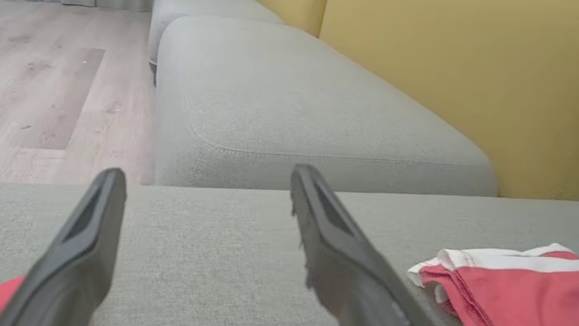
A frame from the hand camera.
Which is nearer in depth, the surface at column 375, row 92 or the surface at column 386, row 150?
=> surface at column 386, row 150
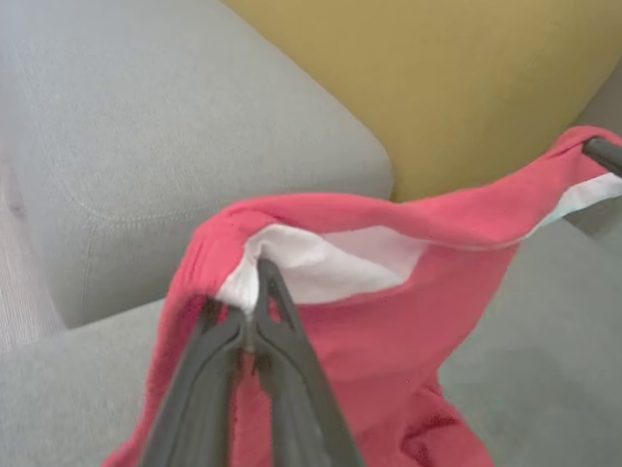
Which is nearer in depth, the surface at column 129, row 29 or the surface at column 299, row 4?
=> surface at column 129, row 29
